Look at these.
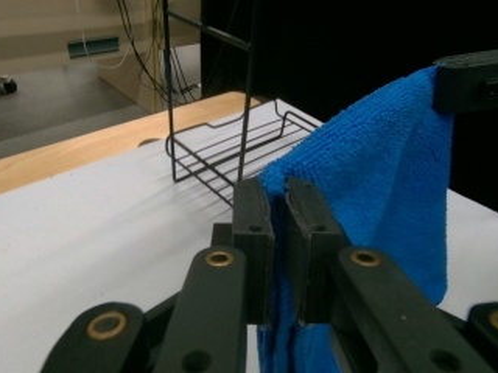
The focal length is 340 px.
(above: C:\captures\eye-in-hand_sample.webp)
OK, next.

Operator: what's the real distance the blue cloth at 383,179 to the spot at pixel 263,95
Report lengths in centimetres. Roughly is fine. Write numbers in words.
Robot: One hundred forty-nine centimetres
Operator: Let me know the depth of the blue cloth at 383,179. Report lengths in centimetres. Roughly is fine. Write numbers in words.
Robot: Fifteen centimetres
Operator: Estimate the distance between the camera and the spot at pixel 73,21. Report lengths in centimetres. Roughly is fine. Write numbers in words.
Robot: One hundred twenty-one centimetres
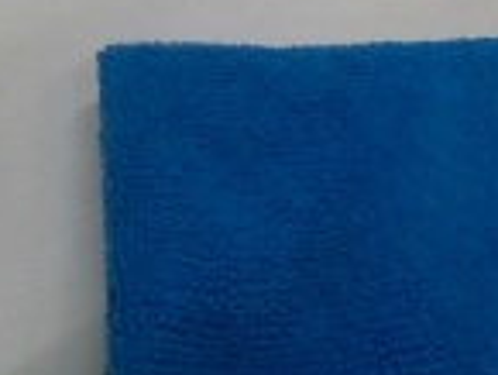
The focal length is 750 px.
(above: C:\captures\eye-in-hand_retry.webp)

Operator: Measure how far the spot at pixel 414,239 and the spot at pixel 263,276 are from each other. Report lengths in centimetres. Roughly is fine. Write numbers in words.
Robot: Three centimetres
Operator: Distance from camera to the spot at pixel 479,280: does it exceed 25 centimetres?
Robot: No
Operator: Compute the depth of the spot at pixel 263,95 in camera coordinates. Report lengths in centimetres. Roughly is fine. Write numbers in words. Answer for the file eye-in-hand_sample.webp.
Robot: One hundred fifty-eight centimetres
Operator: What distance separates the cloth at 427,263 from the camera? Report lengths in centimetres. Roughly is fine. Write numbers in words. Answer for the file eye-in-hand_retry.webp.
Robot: Fifteen centimetres
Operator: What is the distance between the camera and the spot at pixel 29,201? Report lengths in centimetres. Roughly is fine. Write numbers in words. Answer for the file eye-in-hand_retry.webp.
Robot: Fifteen centimetres
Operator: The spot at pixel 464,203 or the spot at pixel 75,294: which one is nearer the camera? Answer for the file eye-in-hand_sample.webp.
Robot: The spot at pixel 75,294
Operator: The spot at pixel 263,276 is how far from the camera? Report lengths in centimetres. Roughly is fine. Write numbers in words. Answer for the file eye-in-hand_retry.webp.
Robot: Fourteen centimetres
